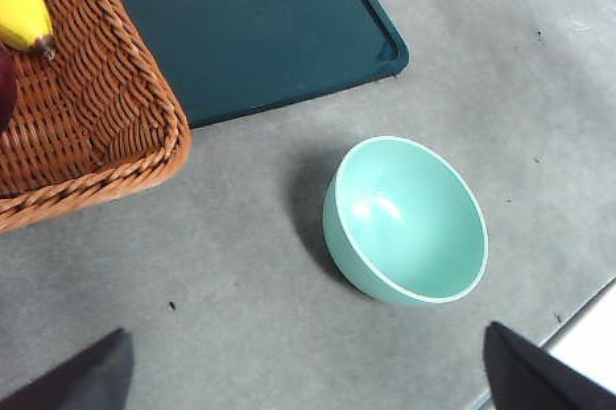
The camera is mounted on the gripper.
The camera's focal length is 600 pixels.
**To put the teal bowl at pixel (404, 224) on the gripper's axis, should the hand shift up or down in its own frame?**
down

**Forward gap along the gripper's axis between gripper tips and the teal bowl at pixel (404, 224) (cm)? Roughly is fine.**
31

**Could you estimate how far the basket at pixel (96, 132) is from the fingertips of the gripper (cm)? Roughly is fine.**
27

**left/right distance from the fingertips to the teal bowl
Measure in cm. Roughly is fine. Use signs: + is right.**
7

